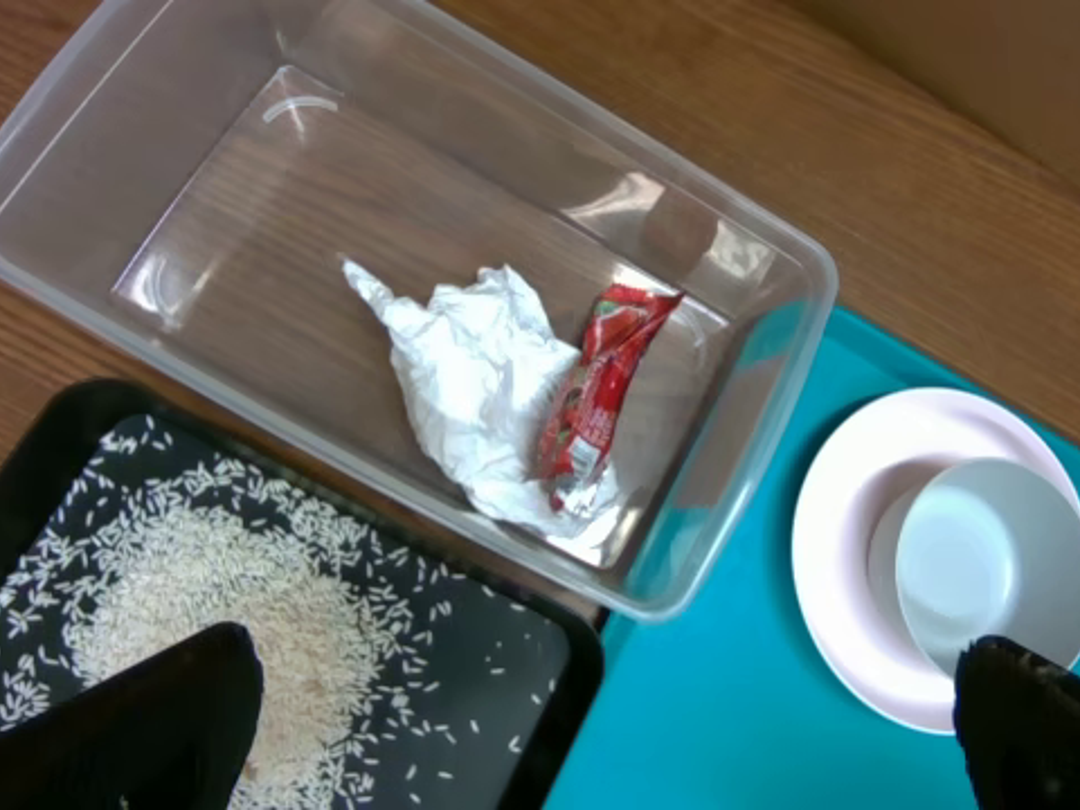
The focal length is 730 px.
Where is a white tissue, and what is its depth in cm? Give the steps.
Position in the image: (482, 361)
Endpoints: (414, 432), (575, 361)
Apparent size = √((575 − 414)² + (432 − 361)²) = 176 px
Actual size ≈ 8.7 cm
Distance = focal length × actual size ÷ apparent size = 730 × 8.7 ÷ 176 = 36.1 cm
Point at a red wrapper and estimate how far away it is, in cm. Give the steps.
Position in the image: (633, 311)
Endpoints: (565, 379), (623, 404)
Apparent size = √((623 − 565)² + (404 − 379)²) = 63 px
Actual size ≈ 3.1 cm
Distance = focal length × actual size ÷ apparent size = 730 × 3.1 ÷ 63 = 35.9 cm
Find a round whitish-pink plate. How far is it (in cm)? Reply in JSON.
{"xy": [928, 428], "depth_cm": 42.0}
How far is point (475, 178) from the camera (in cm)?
40.2
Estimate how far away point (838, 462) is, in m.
0.408
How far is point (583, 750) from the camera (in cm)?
36.7
